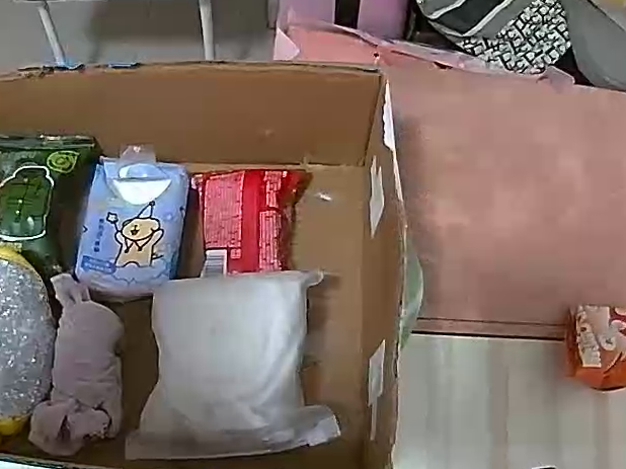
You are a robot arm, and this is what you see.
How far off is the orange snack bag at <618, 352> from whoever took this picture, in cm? 34.9 centimetres.
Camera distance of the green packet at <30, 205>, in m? 0.414 metres.
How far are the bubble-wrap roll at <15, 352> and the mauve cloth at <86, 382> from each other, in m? 0.052 metres.
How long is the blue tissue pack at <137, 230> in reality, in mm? 105 millimetres.
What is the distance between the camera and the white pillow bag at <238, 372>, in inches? 13.9 inches.
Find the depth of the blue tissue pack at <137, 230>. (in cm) 42.9 centimetres.
